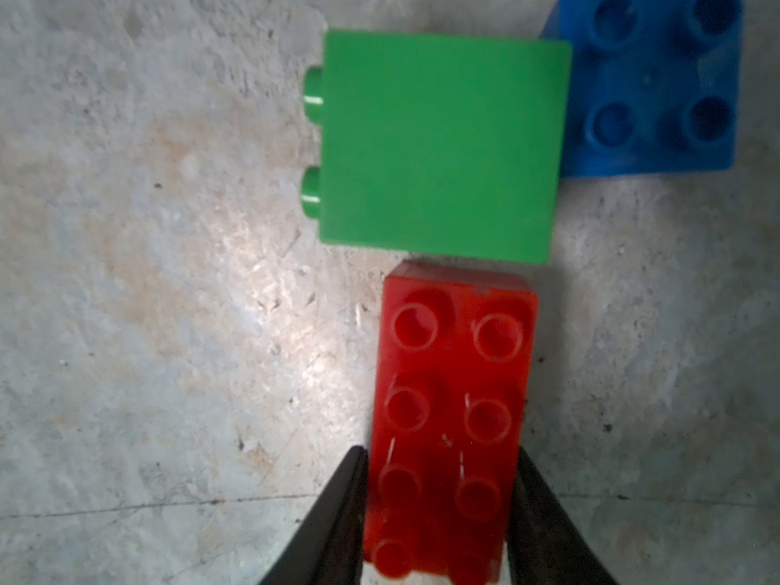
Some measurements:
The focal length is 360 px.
<question>Which way, leftward or rightward in the camera's view, must the red brick located at column 451, row 388 be slid to knock into the blue brick located at column 649, row 84?</question>
<answer>Rightward</answer>
<question>From the camera, which is not to the left of the other, the red brick located at column 451, row 388 or the blue brick located at column 649, row 84?</question>
<answer>The blue brick</answer>
<question>Sweeping your gaze down the frame from its upper edge, which would you notice first, the blue brick located at column 649, row 84 or the red brick located at column 451, row 388?</question>
<answer>The blue brick</answer>
